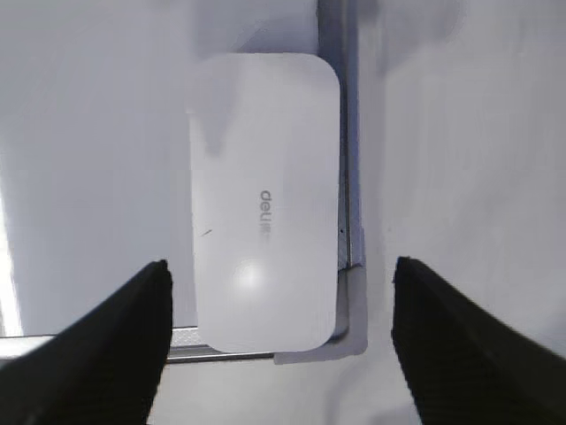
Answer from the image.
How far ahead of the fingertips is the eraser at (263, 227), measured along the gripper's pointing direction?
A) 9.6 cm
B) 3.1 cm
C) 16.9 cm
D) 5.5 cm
D
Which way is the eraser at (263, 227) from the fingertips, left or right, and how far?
0.6 cm to the left
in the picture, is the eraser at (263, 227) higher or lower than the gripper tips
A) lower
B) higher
B
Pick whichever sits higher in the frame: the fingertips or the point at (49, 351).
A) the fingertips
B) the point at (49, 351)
A
